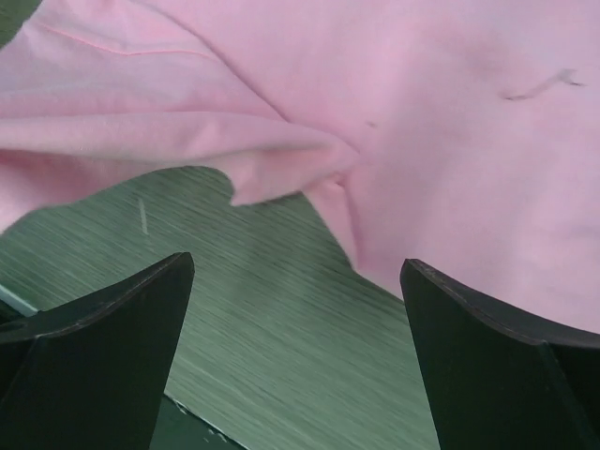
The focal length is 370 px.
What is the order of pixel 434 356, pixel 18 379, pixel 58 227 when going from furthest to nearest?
pixel 58 227 > pixel 434 356 > pixel 18 379

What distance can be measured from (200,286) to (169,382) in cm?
7.0

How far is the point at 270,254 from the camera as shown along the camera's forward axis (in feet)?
0.720

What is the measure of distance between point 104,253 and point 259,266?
113 mm

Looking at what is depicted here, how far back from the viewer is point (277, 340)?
220 mm

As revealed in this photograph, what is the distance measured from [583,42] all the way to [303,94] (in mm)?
139

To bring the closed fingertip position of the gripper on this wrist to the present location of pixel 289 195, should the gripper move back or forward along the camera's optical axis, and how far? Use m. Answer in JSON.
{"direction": "forward", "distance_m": 0.066}

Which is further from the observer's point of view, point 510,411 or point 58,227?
point 58,227

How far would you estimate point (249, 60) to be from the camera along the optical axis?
21.8 cm

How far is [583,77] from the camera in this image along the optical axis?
0.572 feet

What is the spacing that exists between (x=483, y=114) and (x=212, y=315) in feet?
0.631

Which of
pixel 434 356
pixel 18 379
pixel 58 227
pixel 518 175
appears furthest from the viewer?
pixel 58 227

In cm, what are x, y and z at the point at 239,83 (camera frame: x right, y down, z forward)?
(-3.6, -8.2, 21.4)

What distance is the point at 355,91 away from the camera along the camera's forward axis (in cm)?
20.3

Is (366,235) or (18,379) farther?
(366,235)

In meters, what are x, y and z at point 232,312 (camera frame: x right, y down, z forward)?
(-0.043, 0.054, 0.227)

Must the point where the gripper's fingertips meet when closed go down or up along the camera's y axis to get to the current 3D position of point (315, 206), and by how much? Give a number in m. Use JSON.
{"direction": "up", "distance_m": 0.028}

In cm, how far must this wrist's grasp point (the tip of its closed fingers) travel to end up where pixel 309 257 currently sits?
6.4

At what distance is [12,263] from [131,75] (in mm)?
170

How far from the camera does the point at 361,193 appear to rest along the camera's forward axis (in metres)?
0.204

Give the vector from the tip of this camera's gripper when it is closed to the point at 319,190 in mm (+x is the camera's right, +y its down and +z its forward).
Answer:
(13, -37, 60)

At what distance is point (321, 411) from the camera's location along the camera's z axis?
0.703 feet

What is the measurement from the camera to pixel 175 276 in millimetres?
134

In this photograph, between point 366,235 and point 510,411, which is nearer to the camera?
point 510,411

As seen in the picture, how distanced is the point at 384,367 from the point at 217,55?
0.208m

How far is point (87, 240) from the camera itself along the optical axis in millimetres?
253

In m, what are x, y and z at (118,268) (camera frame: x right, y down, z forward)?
(-0.124, 0.030, 0.247)
